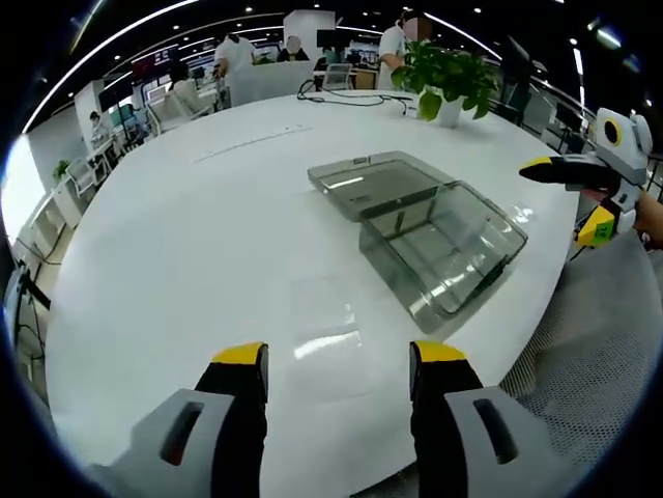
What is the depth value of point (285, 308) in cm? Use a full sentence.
The distance between the lens and point (285, 308) is 17.5 cm.
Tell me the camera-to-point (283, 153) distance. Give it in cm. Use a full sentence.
The camera sees point (283, 153) at a depth of 37.4 cm.
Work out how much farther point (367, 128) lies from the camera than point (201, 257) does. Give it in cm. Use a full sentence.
Relative to the camera, point (367, 128) is deeper than point (201, 257) by 26.8 cm.
